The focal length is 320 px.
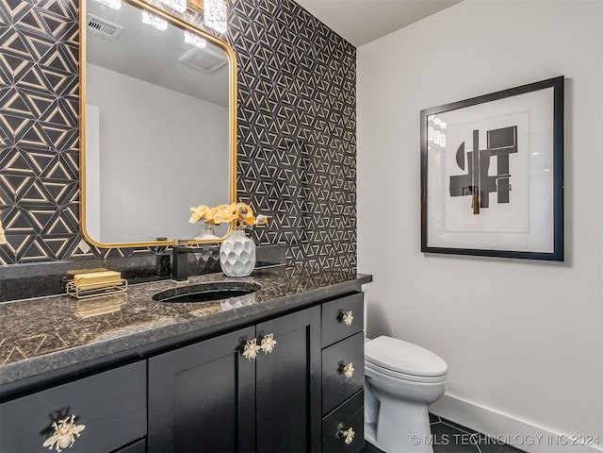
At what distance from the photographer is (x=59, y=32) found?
1118 millimetres

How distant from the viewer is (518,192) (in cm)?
175

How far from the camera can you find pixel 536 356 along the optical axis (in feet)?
5.65

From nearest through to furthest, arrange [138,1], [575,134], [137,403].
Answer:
1. [137,403]
2. [138,1]
3. [575,134]

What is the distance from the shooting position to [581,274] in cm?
158

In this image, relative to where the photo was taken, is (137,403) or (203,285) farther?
(203,285)

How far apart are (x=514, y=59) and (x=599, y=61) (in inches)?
14.8

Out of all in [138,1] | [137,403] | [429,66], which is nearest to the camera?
[137,403]

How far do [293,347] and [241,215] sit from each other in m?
0.65

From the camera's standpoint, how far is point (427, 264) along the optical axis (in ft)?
7.01

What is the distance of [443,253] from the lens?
204cm

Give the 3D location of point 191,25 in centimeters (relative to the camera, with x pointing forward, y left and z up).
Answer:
(149, 51, 93)

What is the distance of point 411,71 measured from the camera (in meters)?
2.20

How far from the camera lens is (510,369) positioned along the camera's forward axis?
181 cm

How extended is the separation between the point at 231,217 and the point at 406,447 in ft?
4.85

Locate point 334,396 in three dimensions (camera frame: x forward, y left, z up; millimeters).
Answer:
(1271, -129, -673)

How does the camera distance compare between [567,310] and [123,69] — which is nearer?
[123,69]

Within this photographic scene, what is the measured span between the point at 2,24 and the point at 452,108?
2.12 metres

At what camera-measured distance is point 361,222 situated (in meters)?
2.48

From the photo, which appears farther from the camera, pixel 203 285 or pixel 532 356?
pixel 532 356

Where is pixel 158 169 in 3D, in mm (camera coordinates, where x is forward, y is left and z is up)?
(1394, 619, 247)

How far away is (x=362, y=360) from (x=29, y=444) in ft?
3.86

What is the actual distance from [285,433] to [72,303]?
79 cm
